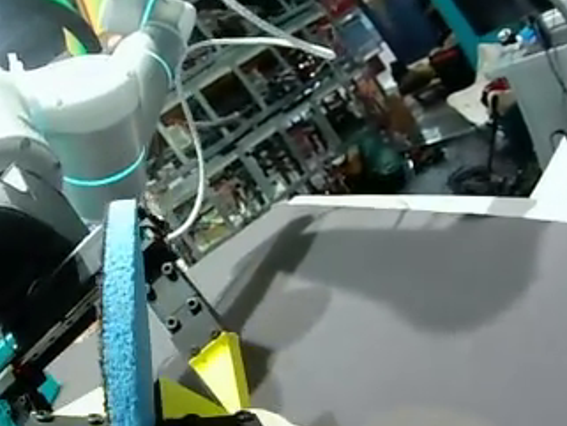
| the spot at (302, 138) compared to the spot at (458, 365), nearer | The spot at (458, 365). |
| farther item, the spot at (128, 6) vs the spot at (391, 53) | The spot at (391, 53). |
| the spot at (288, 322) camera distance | 0.39 m. |
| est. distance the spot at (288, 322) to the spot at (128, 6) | 0.49 m. |
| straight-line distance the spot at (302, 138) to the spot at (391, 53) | 3.18 m. |
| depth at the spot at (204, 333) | 0.15 m. |
